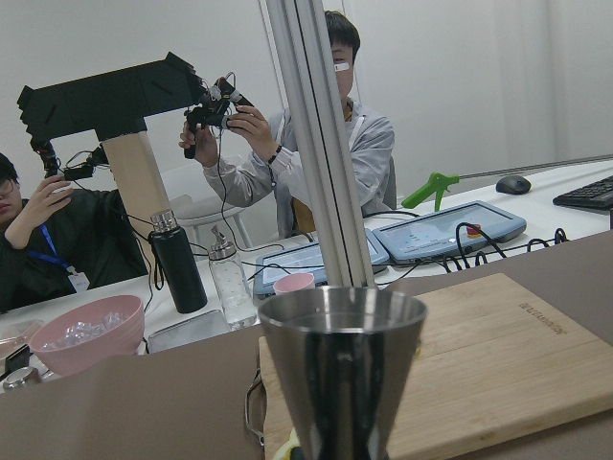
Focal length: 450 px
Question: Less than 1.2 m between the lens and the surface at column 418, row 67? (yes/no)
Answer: no

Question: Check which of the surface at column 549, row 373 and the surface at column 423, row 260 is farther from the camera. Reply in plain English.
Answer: Seen from the camera, of the surface at column 549, row 373 and the surface at column 423, row 260 the further one is the surface at column 423, row 260.

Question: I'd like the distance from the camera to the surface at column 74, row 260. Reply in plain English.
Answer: The camera sees the surface at column 74, row 260 at a depth of 1.426 m.

